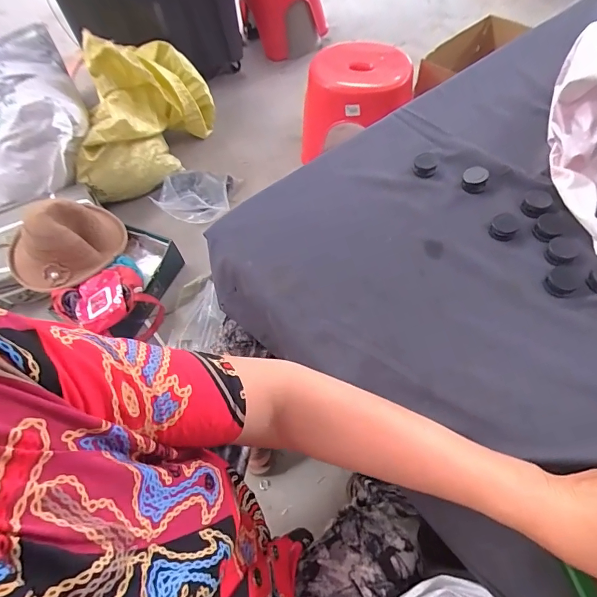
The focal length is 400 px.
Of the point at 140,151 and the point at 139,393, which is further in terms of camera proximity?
the point at 140,151

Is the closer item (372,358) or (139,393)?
(139,393)

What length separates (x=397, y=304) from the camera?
476mm

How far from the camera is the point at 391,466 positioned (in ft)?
1.050

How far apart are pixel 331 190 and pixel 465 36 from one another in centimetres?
116.2

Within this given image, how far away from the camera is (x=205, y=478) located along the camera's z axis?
1.014 ft

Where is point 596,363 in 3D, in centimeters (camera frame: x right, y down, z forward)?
(31.9, 7.0, 42.7)

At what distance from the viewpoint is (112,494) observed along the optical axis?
0.760 ft

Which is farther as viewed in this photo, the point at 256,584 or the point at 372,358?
the point at 372,358

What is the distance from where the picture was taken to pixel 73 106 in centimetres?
108.0

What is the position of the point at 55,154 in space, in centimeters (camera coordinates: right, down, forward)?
(-64.3, -37.9, 105.4)

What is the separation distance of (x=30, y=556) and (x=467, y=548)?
358mm

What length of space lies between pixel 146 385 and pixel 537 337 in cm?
41.3

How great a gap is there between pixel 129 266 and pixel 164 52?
2.392ft

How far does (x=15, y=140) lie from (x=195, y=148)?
51.6 centimetres

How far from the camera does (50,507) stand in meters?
0.199

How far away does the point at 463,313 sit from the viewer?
1.539 feet

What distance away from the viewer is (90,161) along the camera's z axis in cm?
112.7

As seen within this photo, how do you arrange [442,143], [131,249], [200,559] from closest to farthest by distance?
[200,559] → [442,143] → [131,249]

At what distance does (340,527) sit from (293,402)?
20.2 centimetres

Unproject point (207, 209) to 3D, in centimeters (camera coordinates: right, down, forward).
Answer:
(-26.7, -26.1, 117.1)

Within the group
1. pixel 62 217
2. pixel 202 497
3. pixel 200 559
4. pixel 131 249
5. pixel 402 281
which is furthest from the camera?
pixel 131 249

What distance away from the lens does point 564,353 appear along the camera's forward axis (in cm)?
43.8
